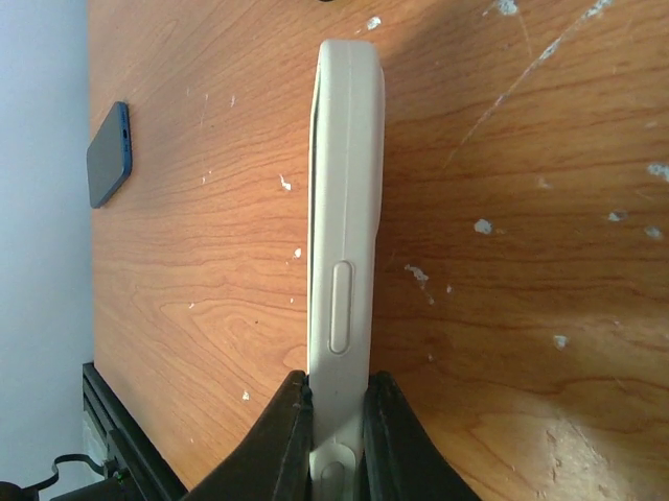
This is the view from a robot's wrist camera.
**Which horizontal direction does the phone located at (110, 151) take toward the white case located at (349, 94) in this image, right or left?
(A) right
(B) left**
(A) right

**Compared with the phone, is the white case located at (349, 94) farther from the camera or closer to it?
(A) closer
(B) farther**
(A) closer

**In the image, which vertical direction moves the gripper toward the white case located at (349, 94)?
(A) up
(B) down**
(A) up

